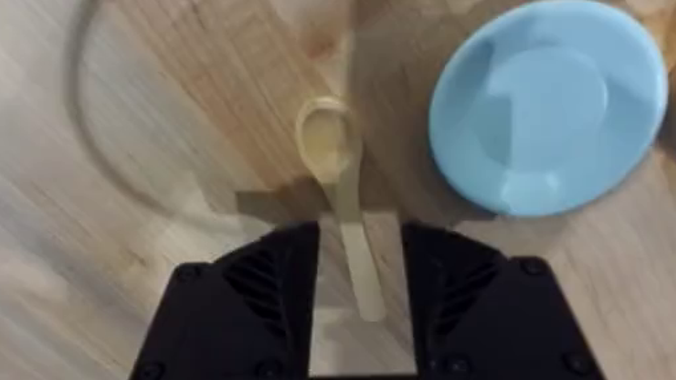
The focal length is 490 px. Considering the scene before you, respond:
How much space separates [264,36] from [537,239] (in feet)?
0.451

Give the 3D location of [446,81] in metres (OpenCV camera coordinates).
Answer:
(0.037, -0.036, 0.163)

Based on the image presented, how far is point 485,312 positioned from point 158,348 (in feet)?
0.278

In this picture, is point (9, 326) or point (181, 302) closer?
point (181, 302)

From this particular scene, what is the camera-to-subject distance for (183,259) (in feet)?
0.732

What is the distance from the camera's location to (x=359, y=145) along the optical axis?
18.7 centimetres

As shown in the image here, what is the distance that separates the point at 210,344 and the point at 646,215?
176mm

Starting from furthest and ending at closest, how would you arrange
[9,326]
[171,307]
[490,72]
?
[9,326]
[490,72]
[171,307]

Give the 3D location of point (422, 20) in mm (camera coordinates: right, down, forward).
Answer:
(29, -57, 163)

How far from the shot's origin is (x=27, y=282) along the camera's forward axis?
0.237 metres

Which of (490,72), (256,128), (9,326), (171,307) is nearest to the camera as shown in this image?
(171,307)

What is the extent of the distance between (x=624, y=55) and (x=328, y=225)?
12.5 centimetres

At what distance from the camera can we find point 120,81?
0.596 ft

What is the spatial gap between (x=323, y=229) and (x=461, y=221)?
0.059 metres

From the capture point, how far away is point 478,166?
0.183 meters

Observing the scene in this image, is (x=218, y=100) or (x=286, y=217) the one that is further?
(x=286, y=217)

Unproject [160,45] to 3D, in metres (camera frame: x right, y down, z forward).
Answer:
(-0.062, -0.051, 0.174)

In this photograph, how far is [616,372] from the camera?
0.243m

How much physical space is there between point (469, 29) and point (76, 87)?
14.3cm

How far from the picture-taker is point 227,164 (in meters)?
0.196

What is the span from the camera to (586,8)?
14.8 cm

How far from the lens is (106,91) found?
18.4cm
